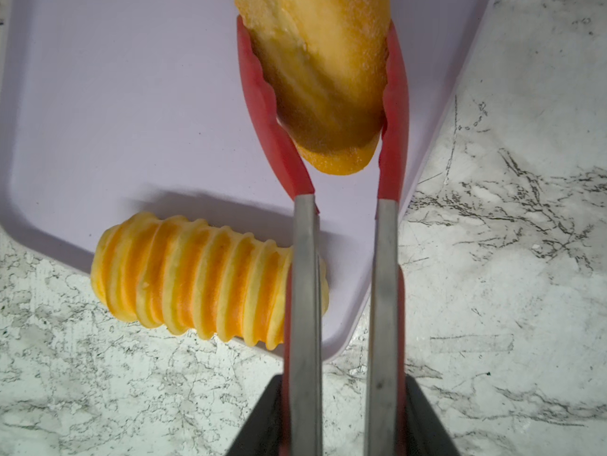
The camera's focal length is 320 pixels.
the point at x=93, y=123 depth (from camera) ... 0.23m
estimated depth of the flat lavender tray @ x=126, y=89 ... 0.22m
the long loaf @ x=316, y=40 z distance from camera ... 0.10m
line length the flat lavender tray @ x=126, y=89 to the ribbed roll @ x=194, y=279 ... 0.13m
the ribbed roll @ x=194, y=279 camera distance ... 0.19m
